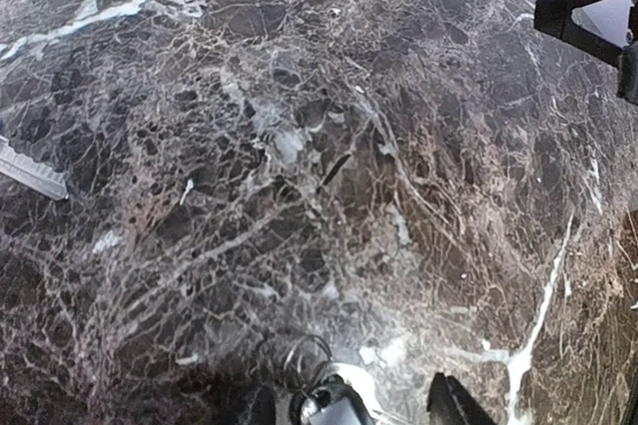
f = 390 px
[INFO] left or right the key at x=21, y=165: left
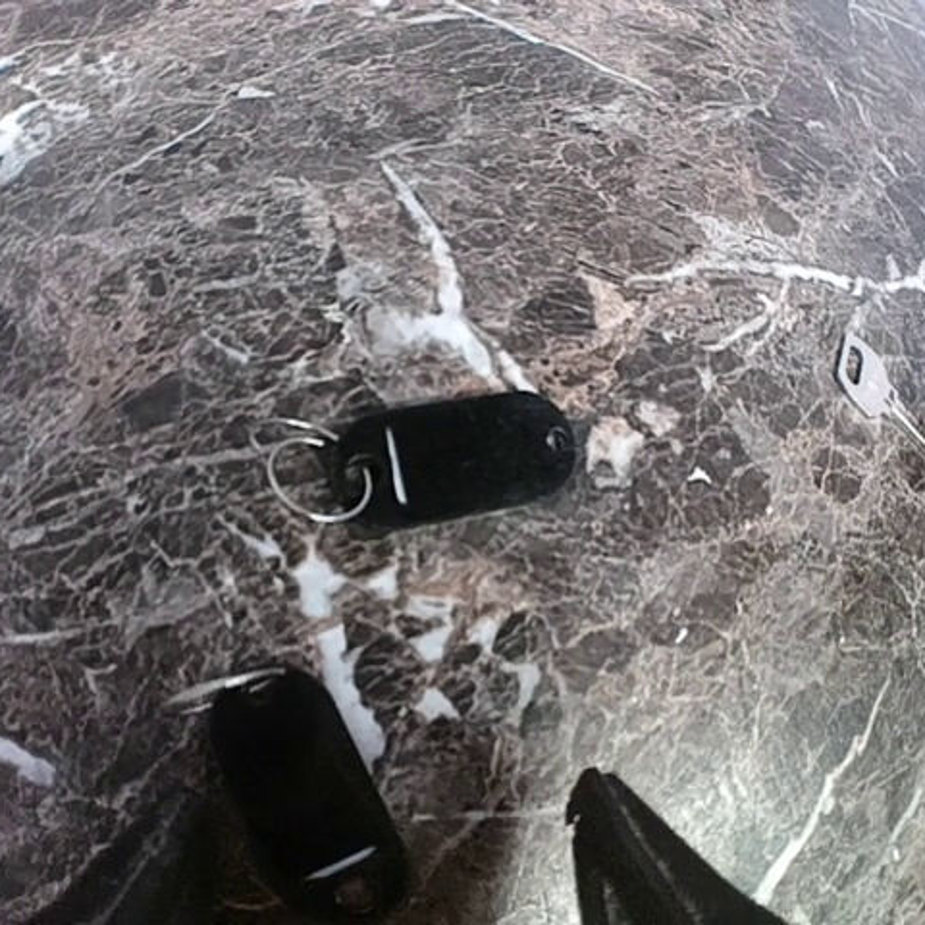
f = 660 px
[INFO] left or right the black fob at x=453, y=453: right
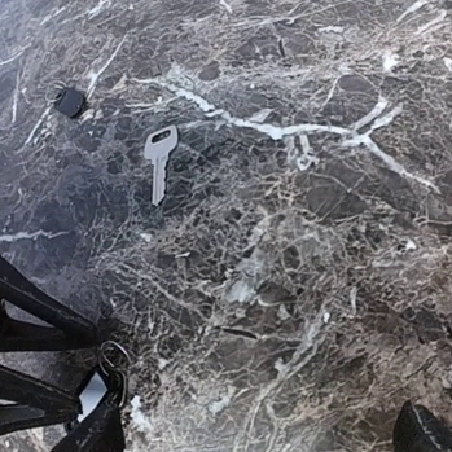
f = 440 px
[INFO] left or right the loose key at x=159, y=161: left
